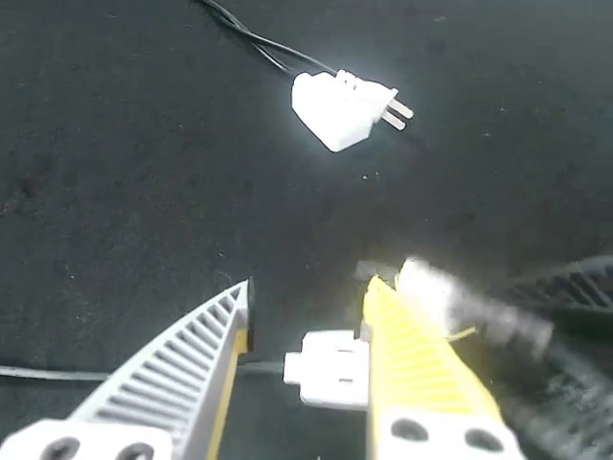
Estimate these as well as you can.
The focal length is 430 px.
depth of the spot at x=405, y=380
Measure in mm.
~91 millimeters
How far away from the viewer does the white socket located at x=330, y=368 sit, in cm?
~18 centimeters
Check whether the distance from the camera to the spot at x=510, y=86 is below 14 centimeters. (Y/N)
N
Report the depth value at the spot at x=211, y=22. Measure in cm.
~32 centimeters
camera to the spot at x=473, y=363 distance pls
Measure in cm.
~11 centimeters
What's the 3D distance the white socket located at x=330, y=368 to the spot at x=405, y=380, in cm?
~9 centimeters
